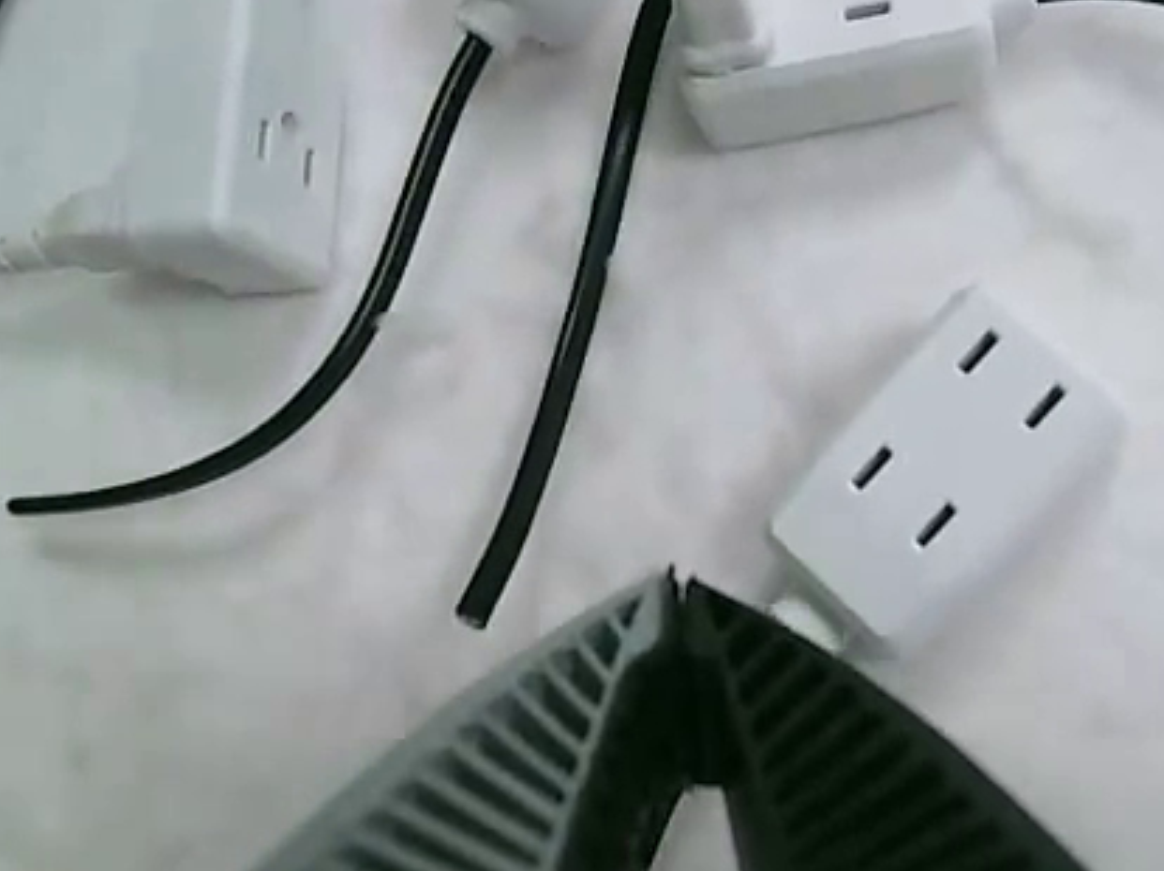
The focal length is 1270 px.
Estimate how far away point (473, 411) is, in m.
0.212
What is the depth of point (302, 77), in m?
0.221
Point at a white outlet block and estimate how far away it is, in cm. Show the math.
Pixel: (948, 462)
Opposite edges: (829, 618), (1057, 351)
Size in the image = √((1057 − 829)² + (618 − 351)²) = 351 px
Physical size ≈ 4.8 cm
Depth = focal length × physical size ÷ size in the image = 1270 × 4.8 ÷ 351 = 17.4 cm
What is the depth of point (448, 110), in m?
0.210
